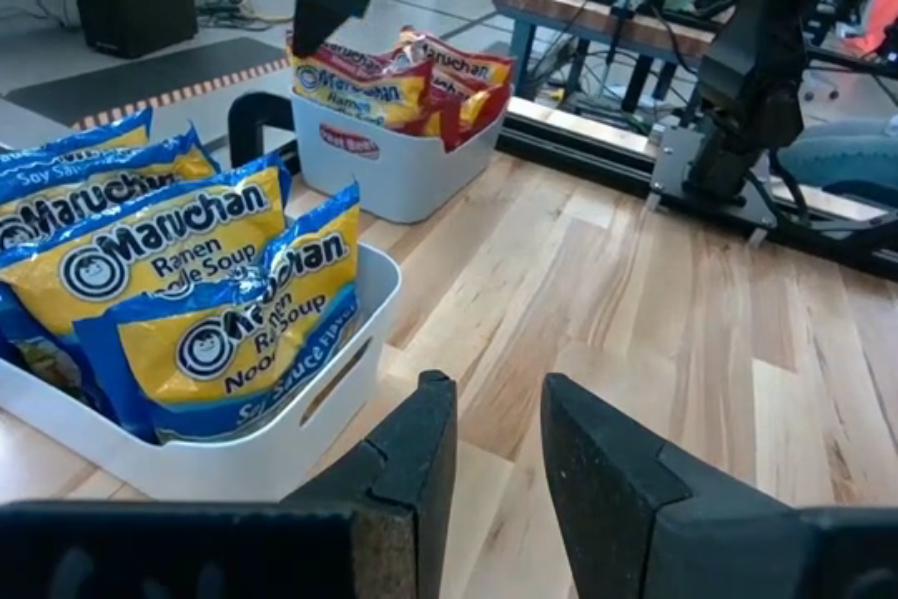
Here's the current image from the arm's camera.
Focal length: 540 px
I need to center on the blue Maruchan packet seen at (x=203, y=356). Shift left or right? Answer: left
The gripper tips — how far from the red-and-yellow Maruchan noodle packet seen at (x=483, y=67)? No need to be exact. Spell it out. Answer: forty-five centimetres
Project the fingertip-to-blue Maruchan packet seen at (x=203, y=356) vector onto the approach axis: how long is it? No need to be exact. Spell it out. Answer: eight centimetres
